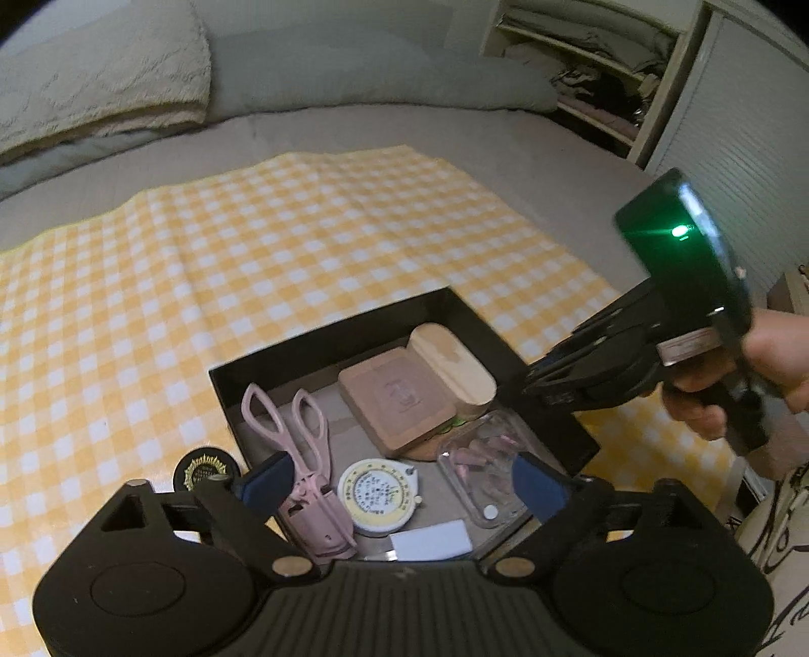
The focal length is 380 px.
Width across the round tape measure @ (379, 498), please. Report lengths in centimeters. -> 5.1 centimeters.
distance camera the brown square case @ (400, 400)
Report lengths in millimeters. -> 276 millimeters.
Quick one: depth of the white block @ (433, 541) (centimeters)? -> 20.5 centimeters.
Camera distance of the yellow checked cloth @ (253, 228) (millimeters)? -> 415 millimeters.
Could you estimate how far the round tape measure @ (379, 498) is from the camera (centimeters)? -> 23.6 centimeters.
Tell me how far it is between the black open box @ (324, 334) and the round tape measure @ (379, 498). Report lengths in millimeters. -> 117 millimeters.
